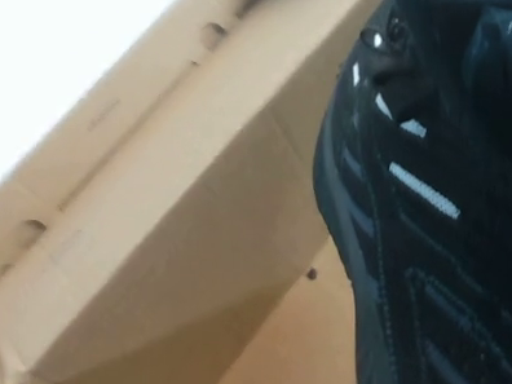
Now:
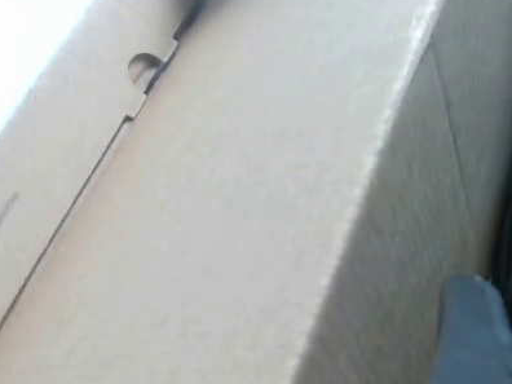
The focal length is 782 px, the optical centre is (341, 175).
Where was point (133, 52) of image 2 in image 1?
[206, 21]
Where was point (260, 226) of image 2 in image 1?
[180, 168]
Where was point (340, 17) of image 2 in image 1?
[268, 62]
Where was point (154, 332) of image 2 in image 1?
[131, 202]
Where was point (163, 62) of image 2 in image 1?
[225, 31]
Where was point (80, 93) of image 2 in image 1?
[167, 44]
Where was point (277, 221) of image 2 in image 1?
[185, 169]
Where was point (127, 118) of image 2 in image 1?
[193, 63]
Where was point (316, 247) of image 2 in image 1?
[184, 187]
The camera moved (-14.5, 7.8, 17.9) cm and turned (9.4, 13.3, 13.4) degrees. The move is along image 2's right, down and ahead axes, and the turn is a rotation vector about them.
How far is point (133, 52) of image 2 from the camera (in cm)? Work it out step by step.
Same point in image 1: (206, 21)
Lens distortion: small
Without the rotation = (206, 21) rotated by (-9.4, -13.3, -13.4) degrees = (-7, 204)
Disparity in y = 204 − 52 = 152 px
Pixels from centre = 204 − 175 = 29 px
Depth = (focal length × move down − pixels from centre × move ahead) / disparity = (782 × 7.8 − 29 × 17.9) / 152 = (6099.6 − 519.1) / 152 = 5580.5 / 152 = 36.7 cm
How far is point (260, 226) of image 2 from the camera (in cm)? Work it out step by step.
Same point in image 1: (180, 168)
Lens distortion: small
Without the rotation = (180, 168) rotated by (-9.4, -13.3, -13.4) degrees = (-7, 365)
Disparity in x = -7 − 260 = -267 px
Pixels from centre = -7 − 341 = -348 px
Depth = (focal length × move right − pixels from centre × move ahead) / disparity = (782 × (-14.5) − (-348) × 17.9) / (-267) = (-11339 − (-6229.2)) / (-267) = -5109.8 / (-267) = 19.1 cm
